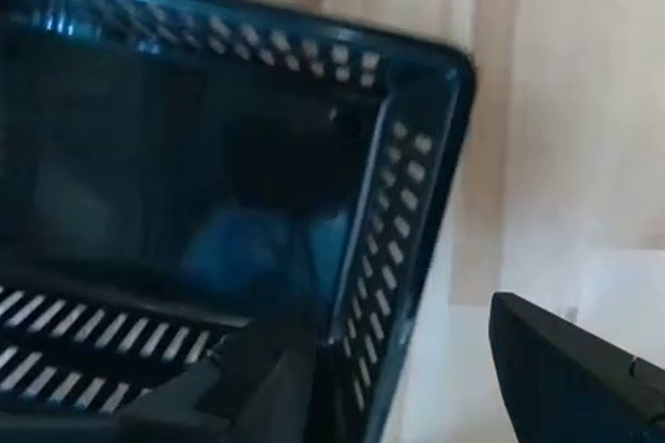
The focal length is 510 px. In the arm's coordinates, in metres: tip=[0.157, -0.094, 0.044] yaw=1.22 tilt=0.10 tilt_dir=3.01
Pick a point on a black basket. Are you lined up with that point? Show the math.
Black basket: at (96, 208)
Spot straight below the gripper: (410, 301)
Gap right in the image ≈ -0.101 m
Gap up in the image ≈ 0.011 m
Image right, in the arm's axes = (cos(yaw), sin(yaw)) = (cos(1.22), sin(1.22)) = (0.344, 0.939)
Image up, in the arm's axes = (-sin(yaw), cos(yaw)) = (-0.939, 0.344)
Move = gap right × image right + gap up × image up = -0.101 × (0.344, 0.939) + 0.011 × (-0.939, 0.344) = (-0.045, -0.091) m
Target = tip + move = (0.157, -0.094) + (-0.045, -0.091) = (0.112, -0.185) m
Distance to move = √((-0.045)² + (-0.091)²) = 0.102 m
Lined up (within 0.02 m)? 0.102 ≥ 0.02, so no
